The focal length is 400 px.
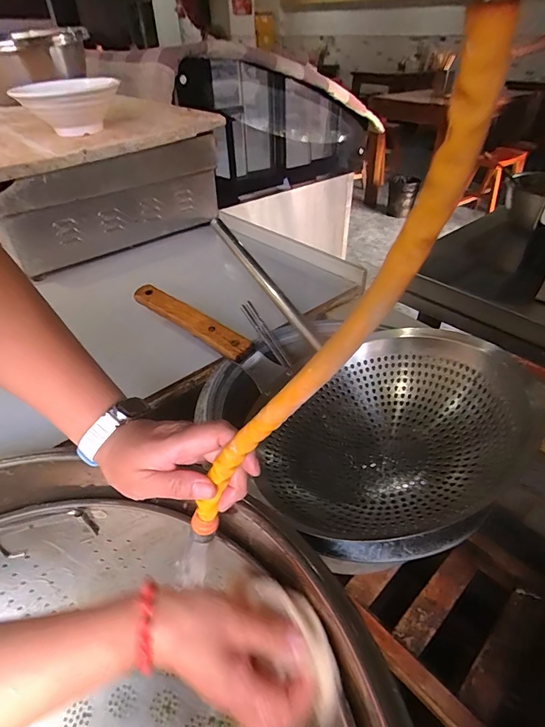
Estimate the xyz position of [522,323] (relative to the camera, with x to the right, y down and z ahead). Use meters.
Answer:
(0.376, -0.060, 0.598)

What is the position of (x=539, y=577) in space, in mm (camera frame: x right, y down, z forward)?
(320, 257, 463)

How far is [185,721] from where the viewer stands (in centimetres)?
46.6

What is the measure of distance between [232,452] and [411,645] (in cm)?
34.0

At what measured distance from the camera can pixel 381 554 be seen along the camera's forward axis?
346mm

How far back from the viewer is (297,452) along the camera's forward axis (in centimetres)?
47.9

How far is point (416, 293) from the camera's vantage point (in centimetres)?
71.1

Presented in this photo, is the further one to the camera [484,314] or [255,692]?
[484,314]

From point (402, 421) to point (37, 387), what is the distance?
0.389 meters

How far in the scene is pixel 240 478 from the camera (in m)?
0.310

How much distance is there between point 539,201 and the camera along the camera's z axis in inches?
29.65

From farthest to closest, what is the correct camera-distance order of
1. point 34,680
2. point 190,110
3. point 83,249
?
point 190,110
point 83,249
point 34,680

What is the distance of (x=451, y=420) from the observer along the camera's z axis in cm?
44.3

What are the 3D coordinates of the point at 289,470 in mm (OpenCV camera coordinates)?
(19, 123, 451)

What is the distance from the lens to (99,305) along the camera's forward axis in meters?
0.796

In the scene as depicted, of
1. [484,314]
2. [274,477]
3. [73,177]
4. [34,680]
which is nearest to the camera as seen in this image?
[34,680]

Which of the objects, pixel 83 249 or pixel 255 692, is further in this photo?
pixel 83 249

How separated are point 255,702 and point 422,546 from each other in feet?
0.598

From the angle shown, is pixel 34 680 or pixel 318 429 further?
pixel 318 429

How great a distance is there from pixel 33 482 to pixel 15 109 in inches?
43.79

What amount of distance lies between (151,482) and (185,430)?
0.048 meters

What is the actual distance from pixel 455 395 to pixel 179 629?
366 millimetres

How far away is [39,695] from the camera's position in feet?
0.792
